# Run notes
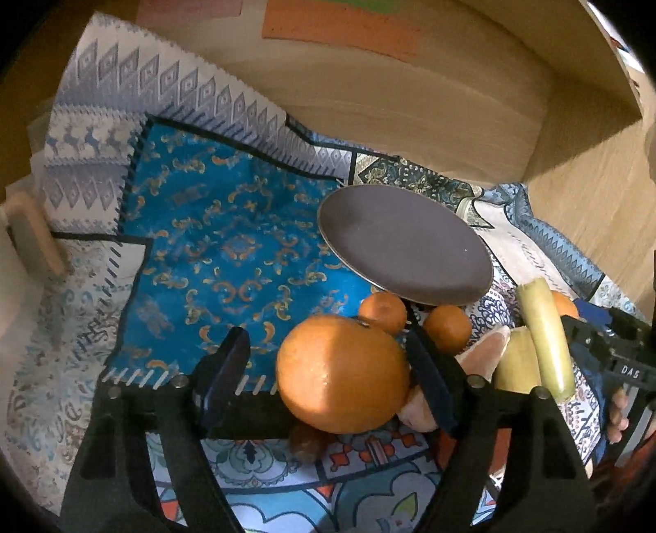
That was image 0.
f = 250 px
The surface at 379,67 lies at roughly 9.9 in from the camera.
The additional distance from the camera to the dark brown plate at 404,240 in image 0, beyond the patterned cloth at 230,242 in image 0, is 2.0 in.
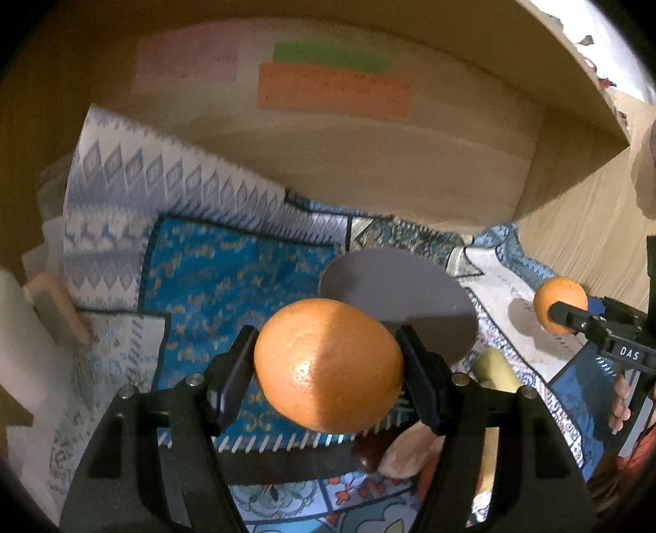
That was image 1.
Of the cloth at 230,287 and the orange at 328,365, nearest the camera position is the orange.
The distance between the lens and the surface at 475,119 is 12.2 in.
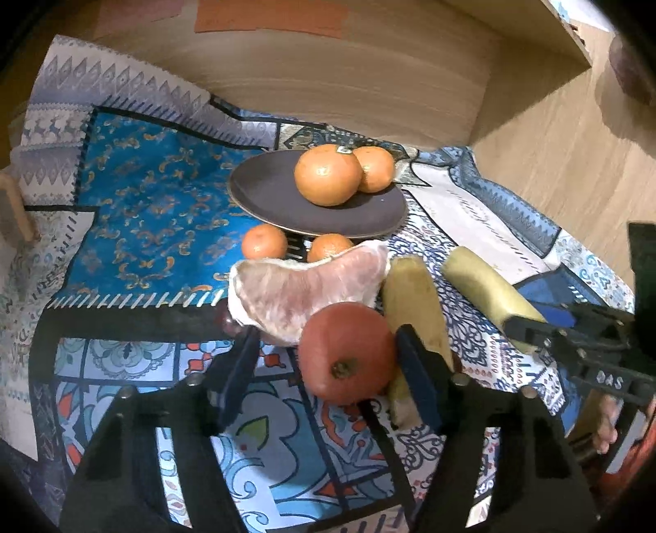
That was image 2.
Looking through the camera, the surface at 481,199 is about 15.9 in away.
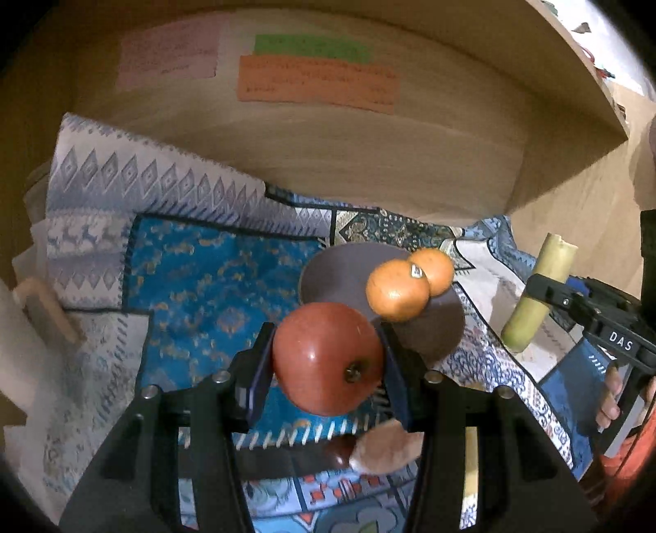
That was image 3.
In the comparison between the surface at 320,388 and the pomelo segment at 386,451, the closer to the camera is the surface at 320,388.
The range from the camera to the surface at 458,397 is 2.5 in.
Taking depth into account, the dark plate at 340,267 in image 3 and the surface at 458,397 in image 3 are 10.2 in apart.
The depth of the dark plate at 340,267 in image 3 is 12.6 in.
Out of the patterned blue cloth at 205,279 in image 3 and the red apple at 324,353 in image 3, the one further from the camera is the patterned blue cloth.
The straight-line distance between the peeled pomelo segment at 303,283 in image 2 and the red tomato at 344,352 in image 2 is 1.9 in.
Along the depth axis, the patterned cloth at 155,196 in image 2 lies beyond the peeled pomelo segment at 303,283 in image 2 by 3.6 in.
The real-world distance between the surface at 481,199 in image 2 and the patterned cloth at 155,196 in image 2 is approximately 20.4 in.
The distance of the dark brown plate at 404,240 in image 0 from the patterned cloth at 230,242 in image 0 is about 7.0 in.
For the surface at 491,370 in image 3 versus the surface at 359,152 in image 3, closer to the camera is the surface at 491,370 in image 3.
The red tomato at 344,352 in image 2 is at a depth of 3.8 in.
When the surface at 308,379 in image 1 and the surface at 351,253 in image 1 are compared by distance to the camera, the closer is the surface at 308,379 in image 1.
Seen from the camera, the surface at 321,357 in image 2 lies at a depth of 3.8 in.
